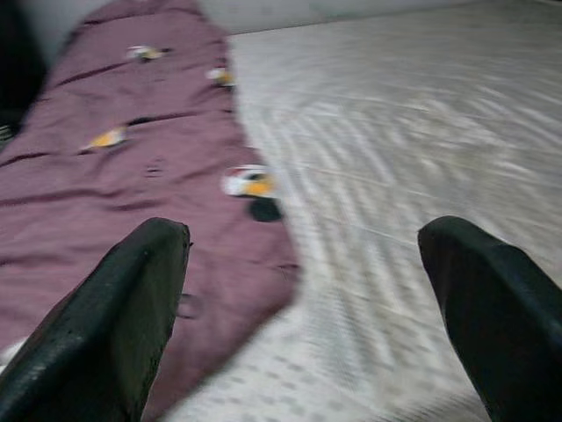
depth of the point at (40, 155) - 64.0 centimetres
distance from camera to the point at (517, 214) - 45.1 centimetres
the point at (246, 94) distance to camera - 82.4 centimetres
